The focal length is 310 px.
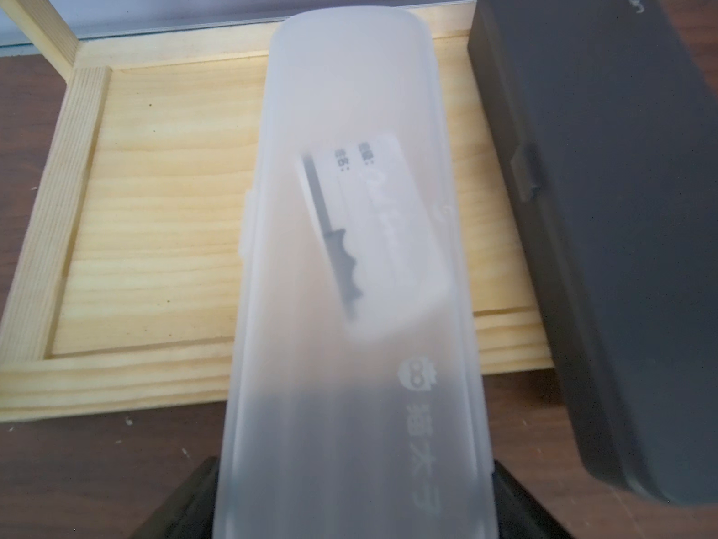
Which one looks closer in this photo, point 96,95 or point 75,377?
point 75,377

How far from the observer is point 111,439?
0.390 ft

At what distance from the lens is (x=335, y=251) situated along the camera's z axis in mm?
106

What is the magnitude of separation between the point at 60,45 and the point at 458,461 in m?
0.245

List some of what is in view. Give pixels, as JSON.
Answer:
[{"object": "clear case", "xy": [351, 279]}]

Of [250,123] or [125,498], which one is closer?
[125,498]

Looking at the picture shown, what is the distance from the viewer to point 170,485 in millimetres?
112

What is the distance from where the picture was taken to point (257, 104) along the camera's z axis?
0.163 m

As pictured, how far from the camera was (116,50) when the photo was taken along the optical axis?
169mm

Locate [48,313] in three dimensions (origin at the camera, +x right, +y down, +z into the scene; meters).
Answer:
(-0.122, 0.016, 0.118)

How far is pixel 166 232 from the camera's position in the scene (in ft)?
0.449

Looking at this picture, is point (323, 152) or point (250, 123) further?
point (250, 123)

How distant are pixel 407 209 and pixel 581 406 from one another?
0.082 m

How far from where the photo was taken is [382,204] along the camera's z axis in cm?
11.3

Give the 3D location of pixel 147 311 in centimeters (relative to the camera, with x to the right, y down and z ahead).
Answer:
(-8.6, 1.6, 12.3)

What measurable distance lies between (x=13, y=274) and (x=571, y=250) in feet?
0.804

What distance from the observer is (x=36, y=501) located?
4.37 inches

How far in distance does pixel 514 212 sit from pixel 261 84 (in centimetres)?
14.1
